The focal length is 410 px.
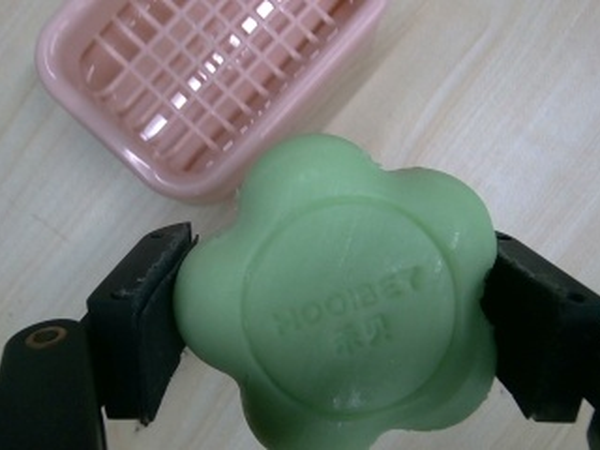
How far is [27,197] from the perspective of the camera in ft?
0.566

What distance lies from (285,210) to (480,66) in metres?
0.156

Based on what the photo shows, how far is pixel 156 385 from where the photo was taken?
0.073 meters

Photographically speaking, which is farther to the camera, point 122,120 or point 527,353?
point 122,120

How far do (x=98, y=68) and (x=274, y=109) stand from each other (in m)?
0.074

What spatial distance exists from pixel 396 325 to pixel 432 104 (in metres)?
0.137

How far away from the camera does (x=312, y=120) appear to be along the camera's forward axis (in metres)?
0.180

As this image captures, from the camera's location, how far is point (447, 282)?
0.250ft

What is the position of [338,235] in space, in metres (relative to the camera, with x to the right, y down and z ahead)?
(0.007, 0.002, 0.073)

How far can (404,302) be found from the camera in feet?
0.246

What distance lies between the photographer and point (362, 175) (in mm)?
76

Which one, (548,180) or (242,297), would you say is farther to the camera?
(548,180)

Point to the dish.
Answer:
[201,85]

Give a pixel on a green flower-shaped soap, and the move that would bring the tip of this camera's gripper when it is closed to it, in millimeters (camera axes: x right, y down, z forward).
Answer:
(340, 300), offset (1, 6, -40)

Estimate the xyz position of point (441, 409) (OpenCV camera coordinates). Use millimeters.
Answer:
(27, 36, 80)

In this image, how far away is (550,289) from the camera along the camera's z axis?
0.230ft

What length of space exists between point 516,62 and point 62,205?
0.212 meters

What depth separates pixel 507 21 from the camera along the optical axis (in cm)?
18.5

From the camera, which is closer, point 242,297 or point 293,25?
point 242,297
